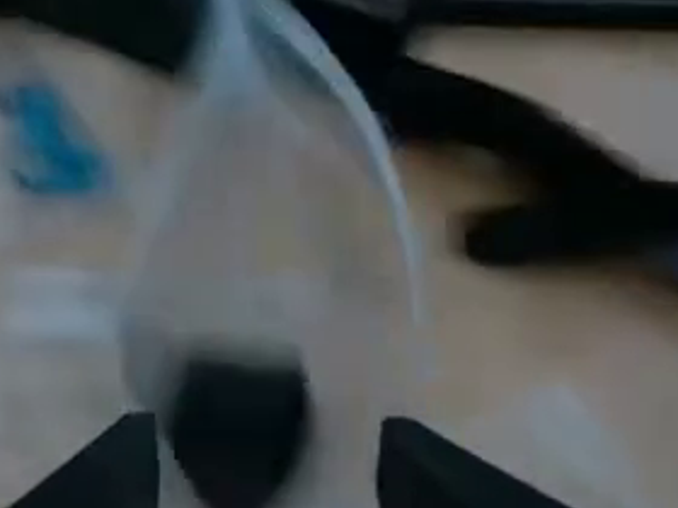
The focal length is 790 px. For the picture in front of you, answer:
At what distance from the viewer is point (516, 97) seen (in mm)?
461

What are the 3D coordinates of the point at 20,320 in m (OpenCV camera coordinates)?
(-0.151, 0.031, 0.353)

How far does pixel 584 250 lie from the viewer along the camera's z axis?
43.1cm

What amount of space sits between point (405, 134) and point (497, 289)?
4.27 inches

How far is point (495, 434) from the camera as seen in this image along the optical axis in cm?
37.3

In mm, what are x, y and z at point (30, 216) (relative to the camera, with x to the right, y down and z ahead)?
(-160, -20, 390)

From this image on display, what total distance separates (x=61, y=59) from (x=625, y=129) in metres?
0.343

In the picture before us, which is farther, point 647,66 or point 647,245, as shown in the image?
point 647,66

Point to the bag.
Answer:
[274, 243]

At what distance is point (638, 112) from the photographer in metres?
0.532

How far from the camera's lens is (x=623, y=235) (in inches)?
16.84

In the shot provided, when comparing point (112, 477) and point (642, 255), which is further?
point (642, 255)

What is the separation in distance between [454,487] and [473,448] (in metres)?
0.294

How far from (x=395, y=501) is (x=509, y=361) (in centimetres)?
31.3

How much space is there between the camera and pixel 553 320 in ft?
1.379

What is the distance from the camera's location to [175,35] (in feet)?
0.469

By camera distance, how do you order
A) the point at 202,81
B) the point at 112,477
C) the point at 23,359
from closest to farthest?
the point at 112,477 < the point at 202,81 < the point at 23,359

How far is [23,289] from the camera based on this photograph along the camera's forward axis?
365mm
